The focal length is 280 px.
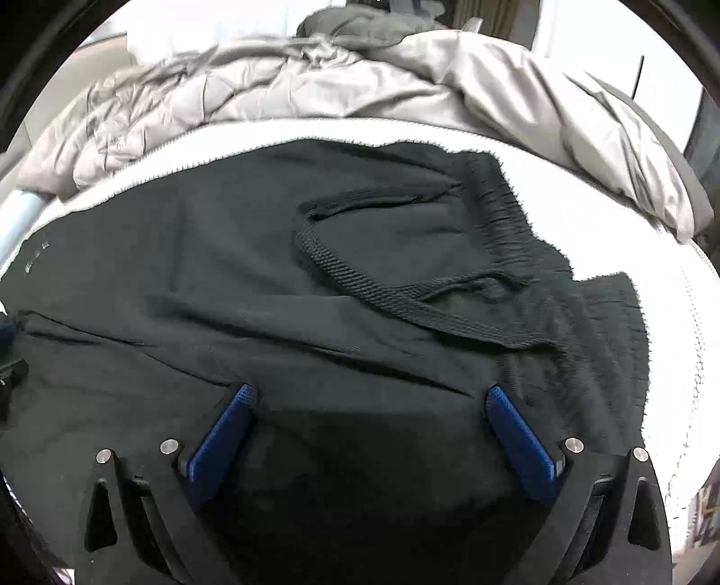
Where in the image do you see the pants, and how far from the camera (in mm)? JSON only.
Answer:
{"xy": [225, 279], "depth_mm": 147}

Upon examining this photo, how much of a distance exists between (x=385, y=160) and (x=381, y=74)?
0.309 meters

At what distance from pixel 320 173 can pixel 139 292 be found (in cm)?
16.0

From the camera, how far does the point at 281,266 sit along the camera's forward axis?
155mm

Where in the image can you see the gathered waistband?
(509, 225)

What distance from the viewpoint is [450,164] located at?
19.4 centimetres

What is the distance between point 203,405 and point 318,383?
5.8cm

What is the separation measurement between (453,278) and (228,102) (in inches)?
22.17

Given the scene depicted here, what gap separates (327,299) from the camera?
14.2 centimetres

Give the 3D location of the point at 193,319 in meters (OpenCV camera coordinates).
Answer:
(-0.098, 0.007, 0.134)

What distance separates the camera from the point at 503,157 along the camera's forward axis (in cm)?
30.6

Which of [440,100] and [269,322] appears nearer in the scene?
[269,322]

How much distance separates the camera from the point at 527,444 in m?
0.070

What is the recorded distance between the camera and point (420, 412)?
11.4 cm

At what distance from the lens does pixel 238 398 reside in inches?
3.71

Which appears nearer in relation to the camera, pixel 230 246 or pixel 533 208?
pixel 230 246

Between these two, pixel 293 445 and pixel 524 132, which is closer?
pixel 293 445

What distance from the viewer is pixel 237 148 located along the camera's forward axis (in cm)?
31.3

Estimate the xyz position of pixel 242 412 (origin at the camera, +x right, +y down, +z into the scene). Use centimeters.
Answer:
(-4.9, 4.2, 9.5)
